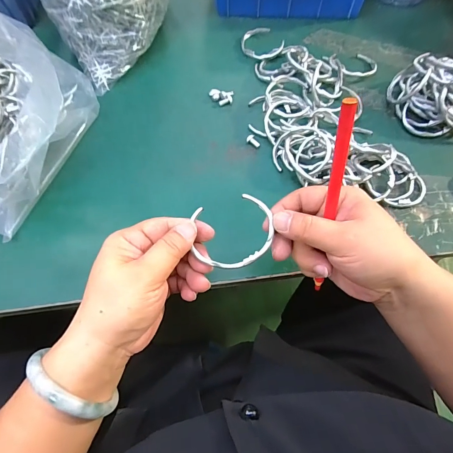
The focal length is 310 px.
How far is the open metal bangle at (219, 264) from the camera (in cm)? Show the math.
Edge pixels: (190, 220), (273, 220)
Real size ~ 6.3 cm
Size in pixels = 273 - 190 = 83 px
Depth = focal length * real size / size in pixels = 310 * 6.3 / 83 = 23.5 cm
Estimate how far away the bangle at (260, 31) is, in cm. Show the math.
Edge pixels: (240, 44), (284, 44)
Real size ~ 6.3 cm
Size in pixels = 284 - 240 = 44 px
Depth = focal length * real size / size in pixels = 310 * 6.3 / 44 = 44.4 cm
